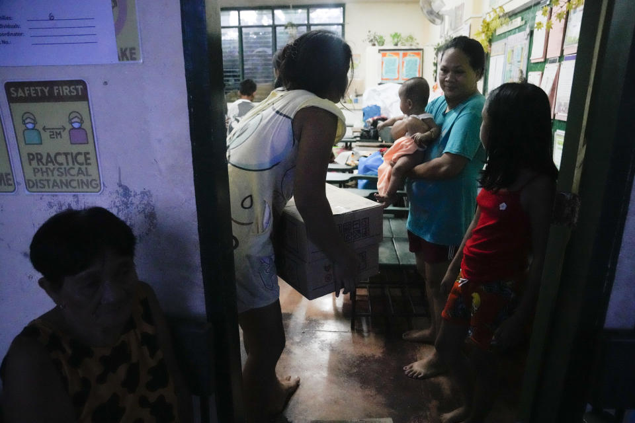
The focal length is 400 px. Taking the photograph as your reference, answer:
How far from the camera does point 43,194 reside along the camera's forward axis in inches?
41.6

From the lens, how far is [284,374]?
2027 millimetres

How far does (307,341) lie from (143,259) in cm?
142

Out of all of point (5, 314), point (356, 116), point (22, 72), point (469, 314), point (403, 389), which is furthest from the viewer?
point (356, 116)

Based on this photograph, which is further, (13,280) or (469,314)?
(469,314)

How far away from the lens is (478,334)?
4.51ft

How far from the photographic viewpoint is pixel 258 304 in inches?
50.2

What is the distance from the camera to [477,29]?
3.73 meters

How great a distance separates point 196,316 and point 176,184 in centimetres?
37

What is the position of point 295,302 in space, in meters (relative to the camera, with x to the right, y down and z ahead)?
(-0.15, 0.61, 2.72)

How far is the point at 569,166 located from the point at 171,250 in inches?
44.4

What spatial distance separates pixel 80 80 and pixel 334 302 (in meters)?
2.09

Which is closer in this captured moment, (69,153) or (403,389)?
(69,153)

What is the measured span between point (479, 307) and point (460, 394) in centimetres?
72

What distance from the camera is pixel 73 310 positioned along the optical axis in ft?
2.89

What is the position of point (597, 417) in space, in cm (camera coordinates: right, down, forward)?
(81, 59, 117)

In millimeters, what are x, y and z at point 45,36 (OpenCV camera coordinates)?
(-642, -413, 956)

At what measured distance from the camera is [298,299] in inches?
109

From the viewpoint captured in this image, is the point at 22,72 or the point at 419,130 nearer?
the point at 22,72

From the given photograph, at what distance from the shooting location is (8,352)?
0.81 metres

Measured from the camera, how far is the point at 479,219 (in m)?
1.42

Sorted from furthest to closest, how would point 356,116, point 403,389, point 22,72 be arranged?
point 356,116, point 403,389, point 22,72

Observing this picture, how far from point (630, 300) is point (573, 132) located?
470 millimetres
